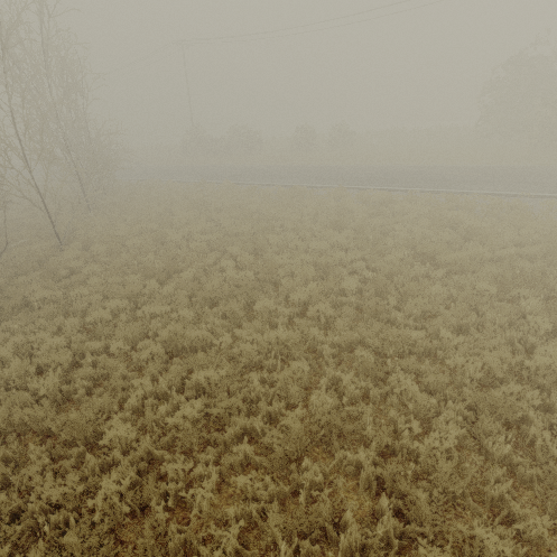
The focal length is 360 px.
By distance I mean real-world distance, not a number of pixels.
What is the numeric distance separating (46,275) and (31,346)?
3.93 meters

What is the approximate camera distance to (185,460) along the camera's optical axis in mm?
5433

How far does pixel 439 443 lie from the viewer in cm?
543

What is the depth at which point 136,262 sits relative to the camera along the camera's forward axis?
1261 cm

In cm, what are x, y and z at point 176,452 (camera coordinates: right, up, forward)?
(-160, -271, 540)

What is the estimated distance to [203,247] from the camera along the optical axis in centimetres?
1315

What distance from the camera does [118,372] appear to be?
7.14m

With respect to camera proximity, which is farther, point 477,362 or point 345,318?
point 345,318

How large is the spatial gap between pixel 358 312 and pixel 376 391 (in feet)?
10.4

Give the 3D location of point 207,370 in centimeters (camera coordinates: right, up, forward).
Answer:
(-144, -185, 707)

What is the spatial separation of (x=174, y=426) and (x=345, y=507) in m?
3.09

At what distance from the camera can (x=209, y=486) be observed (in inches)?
180

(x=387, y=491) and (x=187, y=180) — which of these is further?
(x=187, y=180)

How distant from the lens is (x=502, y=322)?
7.97m

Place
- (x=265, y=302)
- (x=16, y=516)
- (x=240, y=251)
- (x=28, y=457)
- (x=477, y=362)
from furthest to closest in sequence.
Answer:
(x=240, y=251) > (x=265, y=302) > (x=477, y=362) > (x=28, y=457) > (x=16, y=516)

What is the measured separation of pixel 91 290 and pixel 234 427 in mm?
7524

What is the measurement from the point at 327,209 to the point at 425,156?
15528 millimetres

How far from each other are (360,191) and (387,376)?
1540 centimetres

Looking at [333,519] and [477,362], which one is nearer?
[333,519]

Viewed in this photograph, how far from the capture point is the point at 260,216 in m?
17.1

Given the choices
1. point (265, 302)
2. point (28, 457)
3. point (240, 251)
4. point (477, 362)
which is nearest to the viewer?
point (28, 457)

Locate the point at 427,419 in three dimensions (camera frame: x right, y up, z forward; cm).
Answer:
(245, -234, 606)
